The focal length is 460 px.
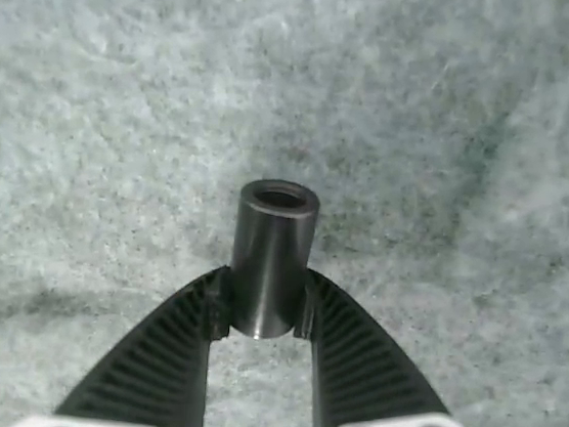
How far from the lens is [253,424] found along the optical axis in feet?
0.482

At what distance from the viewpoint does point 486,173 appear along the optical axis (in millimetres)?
121

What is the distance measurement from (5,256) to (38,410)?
5.2 centimetres

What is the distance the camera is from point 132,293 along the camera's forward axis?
0.138 metres

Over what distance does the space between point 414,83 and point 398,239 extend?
0.136 ft

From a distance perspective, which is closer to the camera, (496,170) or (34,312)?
(496,170)

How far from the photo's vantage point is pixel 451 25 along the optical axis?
0.112m

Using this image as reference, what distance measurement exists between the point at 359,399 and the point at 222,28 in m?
0.091

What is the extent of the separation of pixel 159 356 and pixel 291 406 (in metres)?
0.068

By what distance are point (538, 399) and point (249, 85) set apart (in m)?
0.124

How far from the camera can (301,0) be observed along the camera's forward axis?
0.113 metres

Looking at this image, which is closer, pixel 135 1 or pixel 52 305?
pixel 135 1

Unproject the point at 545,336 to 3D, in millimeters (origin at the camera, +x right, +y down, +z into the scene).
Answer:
(75, 35, 131)

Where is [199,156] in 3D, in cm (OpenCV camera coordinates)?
(-2.3, -1.6, 12.6)

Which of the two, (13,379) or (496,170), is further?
(13,379)

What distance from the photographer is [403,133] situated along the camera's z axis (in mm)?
120

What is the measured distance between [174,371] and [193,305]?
0.019 m

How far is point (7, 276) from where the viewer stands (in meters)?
0.139

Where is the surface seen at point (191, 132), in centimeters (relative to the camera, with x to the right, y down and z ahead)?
(-2.5, -2.2, 12.4)

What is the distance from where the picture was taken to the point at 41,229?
0.441 feet

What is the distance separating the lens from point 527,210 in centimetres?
12.2
